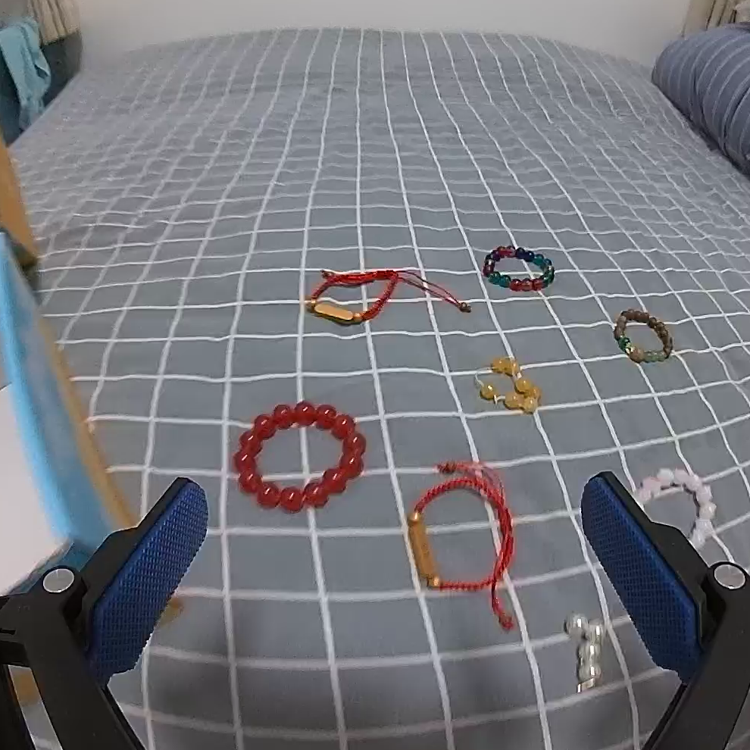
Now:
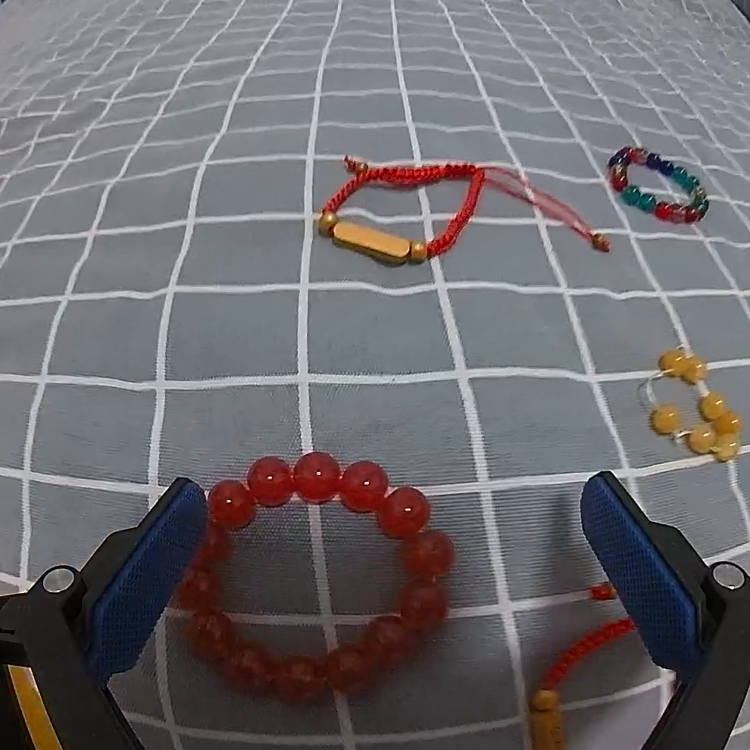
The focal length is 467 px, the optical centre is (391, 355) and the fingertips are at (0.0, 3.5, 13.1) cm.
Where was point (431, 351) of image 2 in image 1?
[361, 362]
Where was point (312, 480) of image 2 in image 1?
[303, 415]
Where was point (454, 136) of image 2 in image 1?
[386, 253]
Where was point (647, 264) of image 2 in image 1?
[495, 316]
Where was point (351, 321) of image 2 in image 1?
[323, 350]
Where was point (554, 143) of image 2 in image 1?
[450, 251]
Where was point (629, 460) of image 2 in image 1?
[463, 410]
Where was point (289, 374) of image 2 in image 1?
[292, 373]
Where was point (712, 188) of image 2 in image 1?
[566, 264]
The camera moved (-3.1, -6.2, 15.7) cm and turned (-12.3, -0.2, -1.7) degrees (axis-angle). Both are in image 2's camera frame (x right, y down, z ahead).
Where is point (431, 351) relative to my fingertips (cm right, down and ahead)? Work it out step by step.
In image 1: (361, 362)
Lens distortion: small
With the camera's turn undone = (361, 362) rotated by (12.3, 0.2, 1.7) degrees = (363, 260)
Parallax in y = 260 - 351 = -91 px
Pixels from centre = 260 - 355 = -95 px
Depth = (focal length * move down - pixels from centre * move ahead) / parallax = (467 * (-6.2) - (-95) * 15.7) / (-91) = (-2895.4 - (-1491.5)) / (-91) = -1403.9 / (-91) = 15.4 cm
Right of the camera = (x - centre x) * depth / focal length = (431 - 391) * 15.4 / 467 = 1.3 cm
Down from the camera = (y - centre y) * depth / focal length = (351 - 355) * 15.4 / 467 = -0.1 cm
From the fingertips = (right, down, depth) - fingertips = (1.3, -0.1, 15.4) - (0.0, 3.5, 13.1) = (1.3, -3.6, 2.3) cm
If I closed now, would that point be between the fingertips? no
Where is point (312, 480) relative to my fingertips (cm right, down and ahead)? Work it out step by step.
In image 1: (303, 415)
Lens distortion: small
With the camera's turn undone = (303, 415) rotated by (12.3, 0.2, 1.7) degrees = (305, 312)
Parallax in y = 312 - 480 = -168 px
Pixels from centre = 312 - 355 = -43 px
Depth = (focal length * move down - pixels from centre * move ahead) / parallax = (467 * (-6.2) - (-43) * 15.7) / (-168) = (-2895.4 - (-675.1)) / (-168) = -2220.3 / (-168) = 13.2 cm
Right of the camera ~ -2.3 cm
Down from the camera ~ 3.7 cm
From the fingertips = (right, down, depth) - fingertips = (-2.3, 3.7, 13.2) - (0.0, 3.5, 13.1) = (-2.3, 0.2, 0.1) cm
If I closed now, would that point be between the fingertips? maybe
